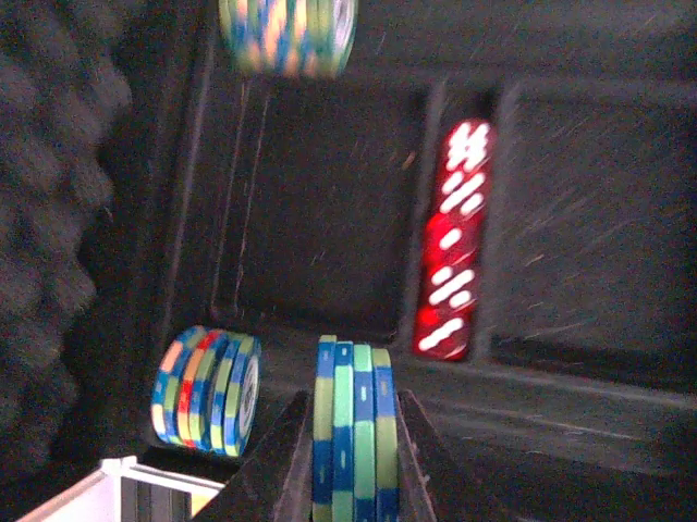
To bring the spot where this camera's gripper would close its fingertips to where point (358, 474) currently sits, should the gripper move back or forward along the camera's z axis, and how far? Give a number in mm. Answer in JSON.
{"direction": "back", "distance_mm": 31}

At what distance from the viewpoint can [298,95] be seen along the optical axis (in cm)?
15.5

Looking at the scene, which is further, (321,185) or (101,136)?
(321,185)

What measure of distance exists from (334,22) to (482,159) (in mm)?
66

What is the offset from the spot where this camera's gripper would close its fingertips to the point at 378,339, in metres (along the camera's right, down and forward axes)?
(0.010, -0.009, 0.048)

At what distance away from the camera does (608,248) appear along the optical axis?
0.14 metres

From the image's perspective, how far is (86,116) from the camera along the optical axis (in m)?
0.12

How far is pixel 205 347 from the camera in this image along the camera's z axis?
0.12 m

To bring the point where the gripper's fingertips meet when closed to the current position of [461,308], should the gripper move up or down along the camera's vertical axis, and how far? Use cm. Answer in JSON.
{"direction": "up", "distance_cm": 2.0}

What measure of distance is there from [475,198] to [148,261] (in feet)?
0.34

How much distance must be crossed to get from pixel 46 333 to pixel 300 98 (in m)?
0.11

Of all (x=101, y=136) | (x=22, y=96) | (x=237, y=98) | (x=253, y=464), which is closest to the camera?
(x=253, y=464)

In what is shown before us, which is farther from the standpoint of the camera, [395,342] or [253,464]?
[395,342]

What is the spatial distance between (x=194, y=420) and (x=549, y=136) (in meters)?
0.14

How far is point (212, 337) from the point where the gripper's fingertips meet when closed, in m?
0.06

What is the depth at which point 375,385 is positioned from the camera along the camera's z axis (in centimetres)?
7.6

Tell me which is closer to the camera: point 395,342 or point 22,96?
point 22,96

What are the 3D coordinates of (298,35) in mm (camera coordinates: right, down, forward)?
(-15, -75, 140)

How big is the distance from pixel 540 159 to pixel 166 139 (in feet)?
0.40

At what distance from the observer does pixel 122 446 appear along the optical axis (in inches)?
5.02

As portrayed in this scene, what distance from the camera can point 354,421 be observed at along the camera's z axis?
0.226 ft

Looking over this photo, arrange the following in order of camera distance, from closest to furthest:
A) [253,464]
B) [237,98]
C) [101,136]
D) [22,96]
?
[253,464], [22,96], [101,136], [237,98]

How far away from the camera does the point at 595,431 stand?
12.7cm

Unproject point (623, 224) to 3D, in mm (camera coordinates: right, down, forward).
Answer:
(89, -12, 135)

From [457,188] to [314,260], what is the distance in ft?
0.18

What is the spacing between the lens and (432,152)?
0.14 meters

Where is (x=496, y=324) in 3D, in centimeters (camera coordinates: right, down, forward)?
(4.9, 2.0, 13.8)
